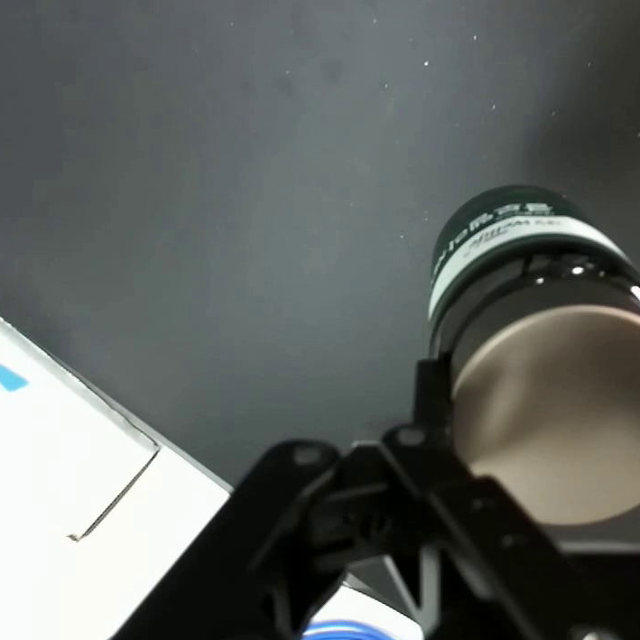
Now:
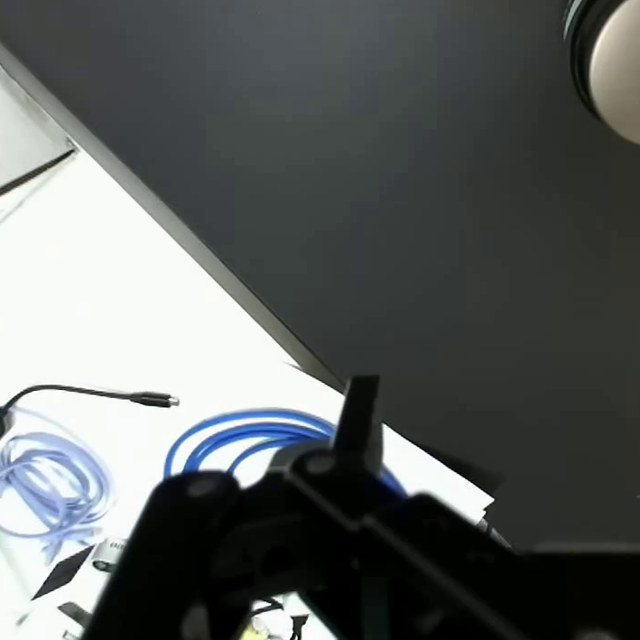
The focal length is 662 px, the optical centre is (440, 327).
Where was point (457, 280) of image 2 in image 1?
hidden
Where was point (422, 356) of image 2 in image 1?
hidden
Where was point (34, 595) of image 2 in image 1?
out of view
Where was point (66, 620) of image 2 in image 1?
out of view
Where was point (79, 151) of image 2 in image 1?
[165, 452]
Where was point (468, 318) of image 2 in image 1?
hidden
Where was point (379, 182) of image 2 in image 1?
hidden
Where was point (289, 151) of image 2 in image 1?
[315, 435]
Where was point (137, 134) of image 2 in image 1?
[205, 436]
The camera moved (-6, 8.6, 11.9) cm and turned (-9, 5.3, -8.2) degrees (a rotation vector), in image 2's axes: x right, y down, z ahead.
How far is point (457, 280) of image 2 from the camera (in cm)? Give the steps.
Same point in image 1: hidden, so can't triangulate
Estimated depth: about 41.0 cm
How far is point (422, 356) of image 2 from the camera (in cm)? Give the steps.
Same point in image 1: hidden, so can't triangulate
Estimated depth: about 44.6 cm
